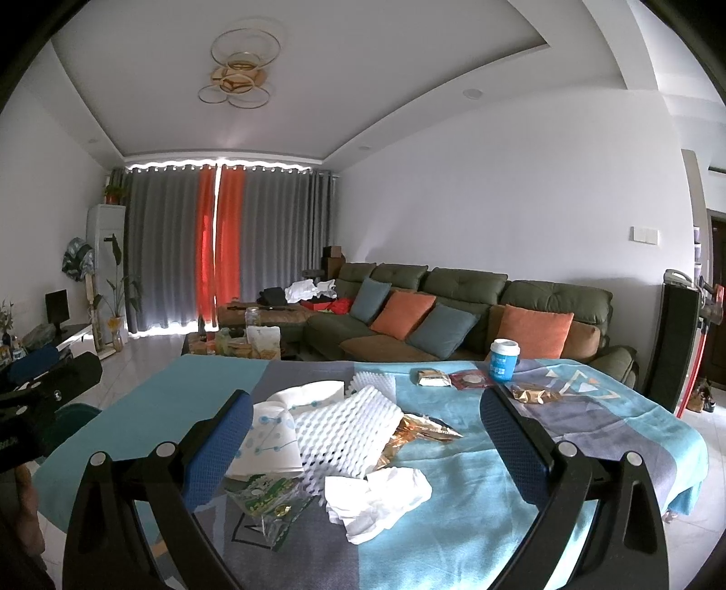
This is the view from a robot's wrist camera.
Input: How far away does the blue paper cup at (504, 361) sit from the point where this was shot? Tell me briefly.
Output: Close to 0.48 m.
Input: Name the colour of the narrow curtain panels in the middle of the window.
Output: The narrow middle curtain panels are orange-red.
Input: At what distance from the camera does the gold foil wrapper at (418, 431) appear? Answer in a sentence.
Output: It's roughly 0.29 m from the lens.
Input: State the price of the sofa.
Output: Can't tell from the photo.
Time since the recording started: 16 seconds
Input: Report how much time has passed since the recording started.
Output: 16 seconds have passed since the recording started.
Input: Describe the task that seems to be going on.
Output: The gripper seems to be clearing wrappers and other litter off a covered table.
